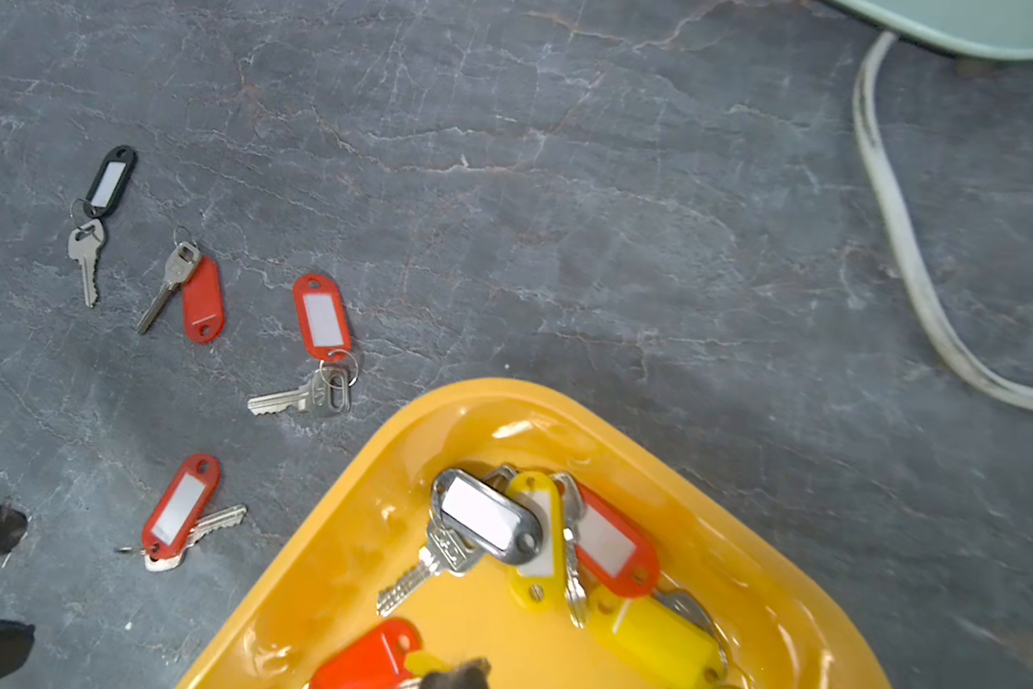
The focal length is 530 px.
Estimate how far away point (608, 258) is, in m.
0.24
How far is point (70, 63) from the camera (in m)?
0.37
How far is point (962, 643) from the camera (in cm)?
17.7
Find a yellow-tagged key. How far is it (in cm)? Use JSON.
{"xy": [657, 642], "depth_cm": 18.6}
